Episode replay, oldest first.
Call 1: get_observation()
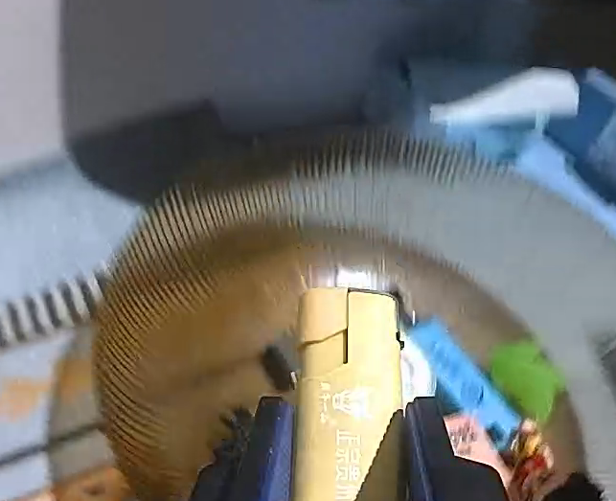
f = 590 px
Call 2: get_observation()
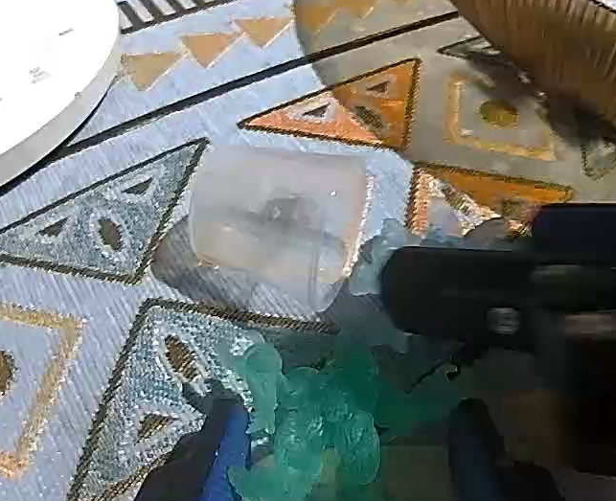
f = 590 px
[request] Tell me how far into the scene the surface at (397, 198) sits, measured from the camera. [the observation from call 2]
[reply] Around 18.4 centimetres
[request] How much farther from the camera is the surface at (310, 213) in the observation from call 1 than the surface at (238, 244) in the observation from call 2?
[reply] 15.2 centimetres
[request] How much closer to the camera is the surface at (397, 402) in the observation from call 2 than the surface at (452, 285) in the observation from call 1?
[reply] 21.9 centimetres
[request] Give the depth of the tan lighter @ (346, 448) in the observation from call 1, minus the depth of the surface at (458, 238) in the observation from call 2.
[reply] -6.3 centimetres
